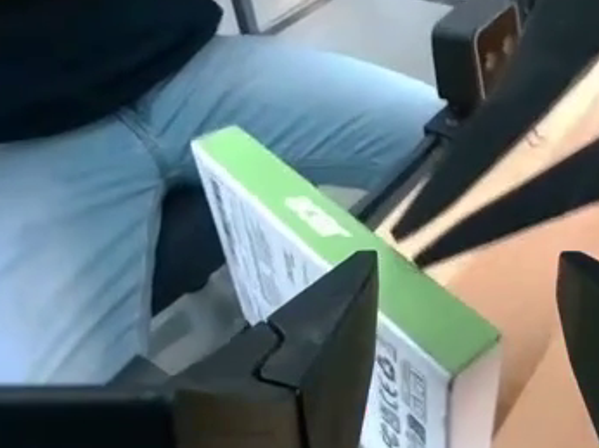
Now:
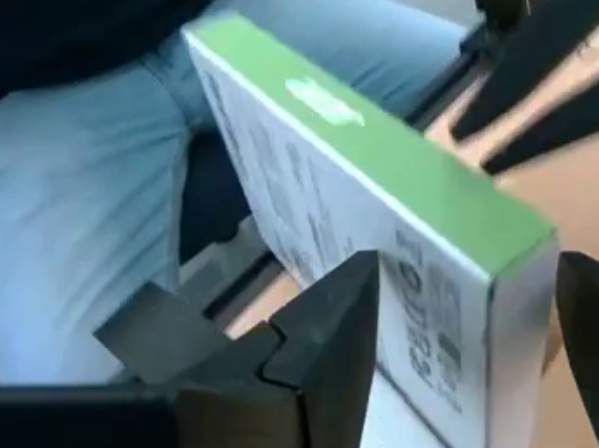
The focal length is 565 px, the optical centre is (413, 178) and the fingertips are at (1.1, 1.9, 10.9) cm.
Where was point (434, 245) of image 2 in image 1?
[407, 347]
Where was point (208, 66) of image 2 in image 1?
[211, 174]
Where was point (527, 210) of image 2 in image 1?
[477, 321]
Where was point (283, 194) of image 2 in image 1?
[273, 286]
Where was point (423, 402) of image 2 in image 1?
out of view
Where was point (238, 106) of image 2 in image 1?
[237, 209]
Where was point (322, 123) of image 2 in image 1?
[314, 235]
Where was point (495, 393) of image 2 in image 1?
out of view
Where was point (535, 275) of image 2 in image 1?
[484, 374]
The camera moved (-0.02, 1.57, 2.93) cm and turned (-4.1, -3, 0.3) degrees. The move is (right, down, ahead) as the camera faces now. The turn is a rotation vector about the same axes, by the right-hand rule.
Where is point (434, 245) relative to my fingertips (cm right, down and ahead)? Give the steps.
In image 1: (407, 347)
Lens distortion: small
Corrected for the turn = (407, 347) rotated by (4.1, 3, -0.3) degrees = (437, 304)
Disparity in y = 304 − 245 = 59 px
Pixels from centre = 304 − 178 = 126 px
Depth = (focal length × move down − pixels from centre × move ahead) ÷ disparity = (565 × 1.57 − 126 × 2.93) ÷ 59 = (887.05 − 369.18) ÷ 59 = 517.87 ÷ 59 = 8.8 cm
Right of the camera = (x − centre x) × depth ÷ focal length = (434 − 413) × 8.8 ÷ 565 = 0.3 cm
Down from the camera = (y − centre y) × depth ÷ focal length = (245 − 178) × 8.8 ÷ 565 = 1.0 cm
From the fingertips = (right, down, depth) − fingertips = (0.3, 1.0, 8.8) − (1.1, 1.9, 10.9) = (-0.8, -0.9, -2.1) cm
Between the fingers? maybe
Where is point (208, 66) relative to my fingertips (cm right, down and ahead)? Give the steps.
In image 1: (211, 174)
Lens distortion: small
Corrected for the turn = (211, 174) rotated by (4.1, 3, -0.3) degrees = (243, 135)
Disparity in y = 135 − 66 = 69 px
Pixels from centre = 135 − 178 = -43 px
Depth = (focal length × move down − pixels from centre × move ahead) ÷ disparity = (565 × 1.57 − (-43) × 2.93) ÷ 69 = (887.05 − (-125.99)) ÷ 69 = 1013.04 ÷ 69 = 14.7 cm
Right of the camera = (x − centre x) × depth ÷ focal length = (208 − 413) × 14.7 ÷ 565 = -5.3 cm
Down from the camera = (y − centre y) × depth ÷ focal length = (66 − 178) × 14.7 ÷ 565 = -2.9 cm
From the fingertips = (right, down, depth) − fingertips = (-5.3, -2.9, 14.7) − (1.1, 1.9, 10.9) = (-6.4, -4.8, 3.8) cm
Between the fingers? no
